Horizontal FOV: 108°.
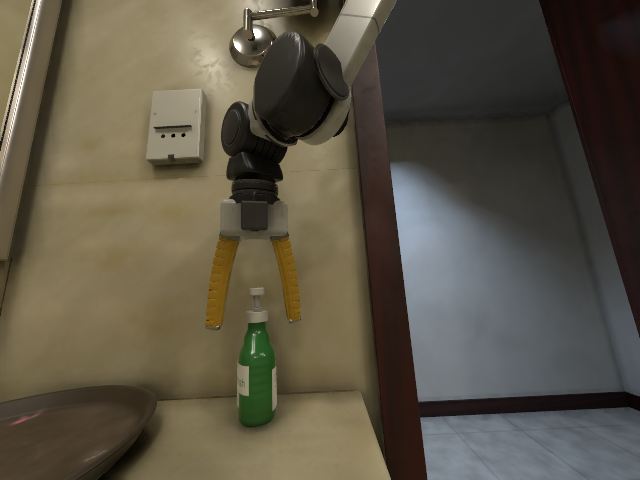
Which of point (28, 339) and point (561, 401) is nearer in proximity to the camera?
point (28, 339)

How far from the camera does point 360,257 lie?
40.4 cm

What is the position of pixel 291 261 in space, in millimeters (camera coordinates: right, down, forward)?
(-40, 30, 324)

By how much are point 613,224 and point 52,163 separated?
56.01 inches

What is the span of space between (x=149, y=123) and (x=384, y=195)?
1.504 feet

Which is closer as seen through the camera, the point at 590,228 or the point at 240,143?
the point at 240,143

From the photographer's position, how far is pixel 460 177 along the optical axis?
2.03 meters

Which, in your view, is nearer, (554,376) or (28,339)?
(28,339)

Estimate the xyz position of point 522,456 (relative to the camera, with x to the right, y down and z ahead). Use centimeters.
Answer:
(109.8, 117.4, 126.0)

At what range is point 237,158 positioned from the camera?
0.30 m

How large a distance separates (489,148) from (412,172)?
73.8 centimetres

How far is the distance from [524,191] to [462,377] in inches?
63.78

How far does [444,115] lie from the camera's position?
6.824 ft

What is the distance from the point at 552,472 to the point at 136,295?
6.408 ft

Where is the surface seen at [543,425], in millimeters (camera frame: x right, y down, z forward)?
(1451, 1204, 1510)

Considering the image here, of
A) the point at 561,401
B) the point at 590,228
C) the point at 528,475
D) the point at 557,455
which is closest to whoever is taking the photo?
the point at 528,475

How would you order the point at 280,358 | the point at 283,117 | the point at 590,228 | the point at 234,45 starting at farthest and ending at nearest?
1. the point at 590,228
2. the point at 234,45
3. the point at 280,358
4. the point at 283,117

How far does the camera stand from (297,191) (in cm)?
42.9

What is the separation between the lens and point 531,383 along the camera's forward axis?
1710mm

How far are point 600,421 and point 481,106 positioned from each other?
2.42 m

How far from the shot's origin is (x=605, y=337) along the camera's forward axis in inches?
69.40

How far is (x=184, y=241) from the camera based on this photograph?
414 millimetres

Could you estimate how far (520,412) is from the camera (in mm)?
1662
